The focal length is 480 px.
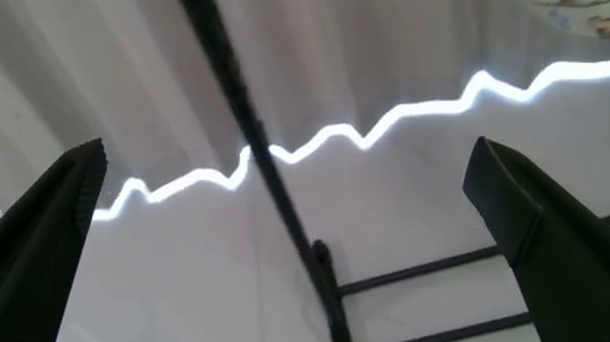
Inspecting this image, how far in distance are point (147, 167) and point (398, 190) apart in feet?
2.10

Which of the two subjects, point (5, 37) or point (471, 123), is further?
point (471, 123)

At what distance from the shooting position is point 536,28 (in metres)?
1.16

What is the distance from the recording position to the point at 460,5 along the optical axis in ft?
3.62

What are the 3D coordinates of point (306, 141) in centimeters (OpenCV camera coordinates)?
(-0.1, -7.5, 121.9)

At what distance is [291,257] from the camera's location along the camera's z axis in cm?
99.8

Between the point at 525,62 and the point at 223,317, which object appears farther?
the point at 525,62

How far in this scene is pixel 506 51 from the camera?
1.19 metres

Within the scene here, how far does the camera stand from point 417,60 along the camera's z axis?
1174 mm

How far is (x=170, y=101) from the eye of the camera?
1106mm

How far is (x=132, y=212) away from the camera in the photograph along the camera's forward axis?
116.9cm

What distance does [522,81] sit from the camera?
1205 mm

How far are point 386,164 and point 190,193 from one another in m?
0.48

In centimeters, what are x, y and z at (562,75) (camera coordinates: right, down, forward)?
(60.4, -22.8, 120.0)

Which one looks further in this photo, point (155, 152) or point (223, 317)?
point (155, 152)

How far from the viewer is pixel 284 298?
93.5 centimetres

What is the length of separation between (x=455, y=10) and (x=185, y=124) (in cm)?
68.0

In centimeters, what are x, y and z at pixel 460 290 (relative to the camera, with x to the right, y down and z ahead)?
(27.6, 21.6, 89.9)

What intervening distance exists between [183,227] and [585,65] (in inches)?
40.44

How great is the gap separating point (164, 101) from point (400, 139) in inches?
22.29

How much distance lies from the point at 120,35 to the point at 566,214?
0.99 metres
